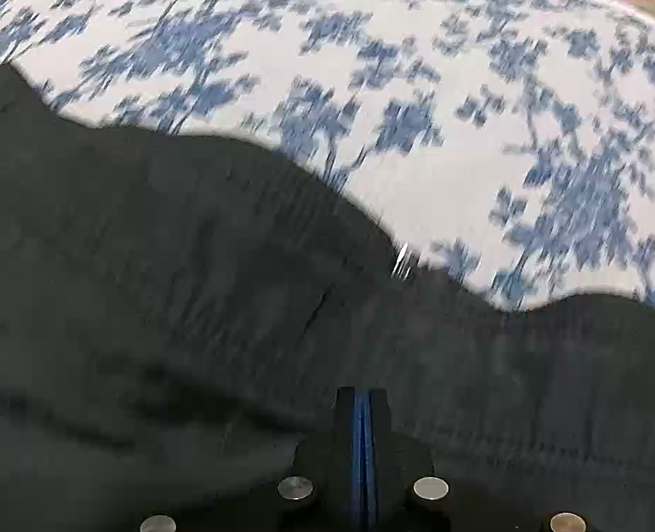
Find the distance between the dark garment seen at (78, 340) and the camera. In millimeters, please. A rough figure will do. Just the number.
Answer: 122
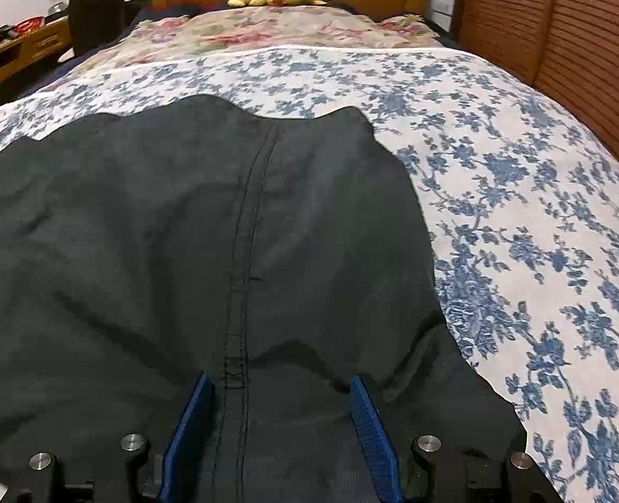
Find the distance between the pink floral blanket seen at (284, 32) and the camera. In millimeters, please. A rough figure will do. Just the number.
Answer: 931
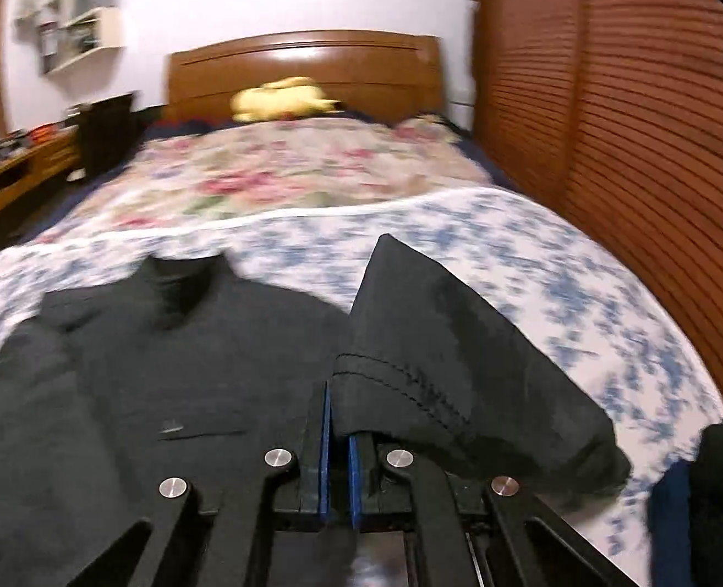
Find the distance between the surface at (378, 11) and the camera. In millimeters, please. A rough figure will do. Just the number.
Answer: 1333
